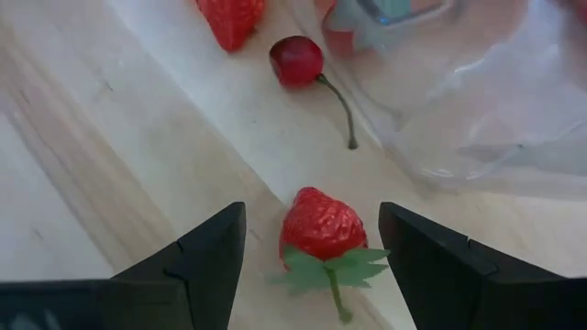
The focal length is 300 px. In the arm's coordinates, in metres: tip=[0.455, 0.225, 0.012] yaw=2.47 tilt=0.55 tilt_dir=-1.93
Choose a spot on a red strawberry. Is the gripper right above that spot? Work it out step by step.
Red strawberry: at (321, 225)
Where the gripper would land: (321, 214)
Offset right in the picture ≈ 0.000 m
Offset up in the picture ≈ -0.004 m
Picture right, in the arm's axes = (cos(yaw), sin(yaw)) = (cos(2.47), sin(2.47)) = (-0.783, 0.622)
Picture up, in the arm's axes = (-sin(yaw), cos(yaw)) = (-0.622, -0.783)
Move = offset right * picture right + offset up * picture up = 0.000 * (-0.783, 0.622) + (-0.004) * (-0.622, -0.783) = (0.002, 0.003) m
Target = tip + move = (0.455, 0.225) + (0.002, 0.003) = (0.457, 0.228) m
Distance to move = sqrt(0.002^2 + 0.003^2) = 0.004 m
Lined up (within 0.02 m)? 0.004 < 0.02, so yes
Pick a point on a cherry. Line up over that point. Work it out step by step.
Cherry: at (295, 60)
Where the gripper would land: (321, 214)
Offset right in the picture ≈ -0.010 m
Offset up in the picture ≈ 0.059 m
Picture right, in the arm's axes = (cos(yaw), sin(yaw)) = (cos(2.47), sin(2.47)) = (-0.783, 0.622)
Picture up, in the arm's axes = (-sin(yaw), cos(yaw)) = (-0.622, -0.783)
Move = offset right * picture right + offset up * picture up = -0.010 * (-0.783, 0.622) + 0.059 * (-0.622, -0.783) = (-0.029, -0.052) m
Target = tip + move = (0.455, 0.225) + (-0.029, -0.052) = (0.426, 0.173) m
Distance to move = sqrt((-0.029)^2 + (-0.052)^2) = 0.060 m
Lined up to begin with (within 0.02 m)? 0.060 >= 0.02, so no
